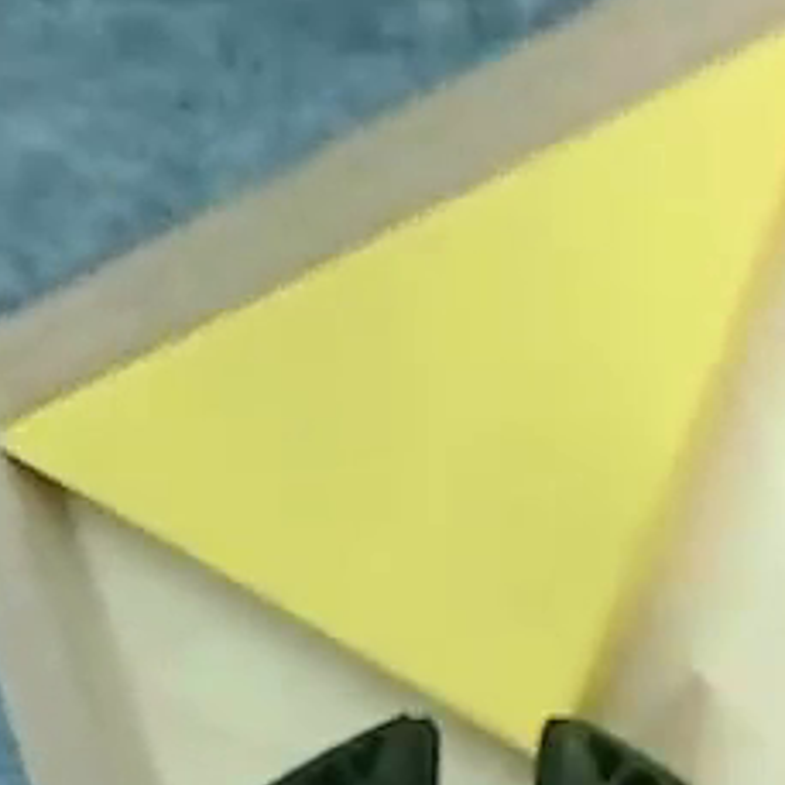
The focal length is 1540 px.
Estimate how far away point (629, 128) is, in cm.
13.0
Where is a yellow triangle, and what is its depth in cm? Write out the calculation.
Location: (426, 447)
Endpoints: (425, 214), (627, 608)
Span in pixels = √((627 − 425)² + (608 − 214)²) = 443 px
Physical span ≈ 3.9 cm
Distance = focal length × physical span ÷ span in pixels = 1540 × 3.9 ÷ 443 = 13.6 cm
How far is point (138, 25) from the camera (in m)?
0.159
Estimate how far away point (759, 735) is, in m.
0.137
